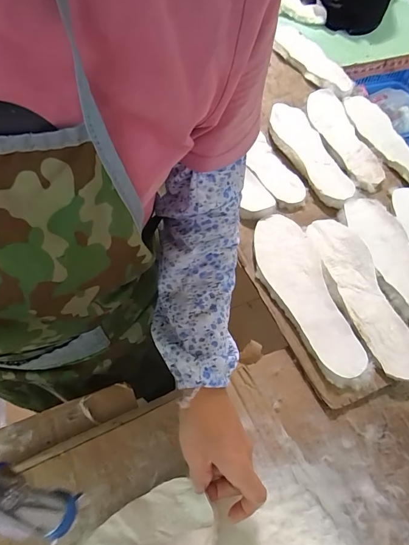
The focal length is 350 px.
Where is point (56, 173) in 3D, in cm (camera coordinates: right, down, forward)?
(-8.0, -5.3, 19.2)

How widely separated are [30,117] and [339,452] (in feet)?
1.489

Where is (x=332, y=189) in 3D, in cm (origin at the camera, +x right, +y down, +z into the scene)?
(22.3, -14.5, 62.4)

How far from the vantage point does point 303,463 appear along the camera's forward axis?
375mm

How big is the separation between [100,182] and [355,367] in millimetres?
395

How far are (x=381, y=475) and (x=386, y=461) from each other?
0.019 meters

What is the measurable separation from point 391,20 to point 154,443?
4.444ft

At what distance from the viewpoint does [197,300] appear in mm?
343

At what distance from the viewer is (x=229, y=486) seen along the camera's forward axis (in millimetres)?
340

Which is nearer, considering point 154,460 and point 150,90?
point 150,90

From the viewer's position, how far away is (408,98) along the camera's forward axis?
159.5 cm

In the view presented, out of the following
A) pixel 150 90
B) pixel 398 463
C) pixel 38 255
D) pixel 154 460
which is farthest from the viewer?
pixel 398 463

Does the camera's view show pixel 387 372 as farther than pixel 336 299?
No

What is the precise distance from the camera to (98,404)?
1.379 ft

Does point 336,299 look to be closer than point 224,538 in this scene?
No

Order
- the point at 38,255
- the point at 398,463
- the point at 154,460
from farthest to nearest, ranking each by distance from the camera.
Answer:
the point at 398,463
the point at 154,460
the point at 38,255

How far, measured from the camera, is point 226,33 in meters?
0.198

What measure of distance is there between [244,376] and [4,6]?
38.9cm

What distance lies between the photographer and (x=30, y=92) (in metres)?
0.167

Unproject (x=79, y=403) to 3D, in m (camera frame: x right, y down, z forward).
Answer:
(-0.148, 0.156, 0.417)

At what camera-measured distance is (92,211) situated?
0.682 ft

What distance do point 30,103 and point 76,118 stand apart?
0.069 ft

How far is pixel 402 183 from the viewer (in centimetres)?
67.5
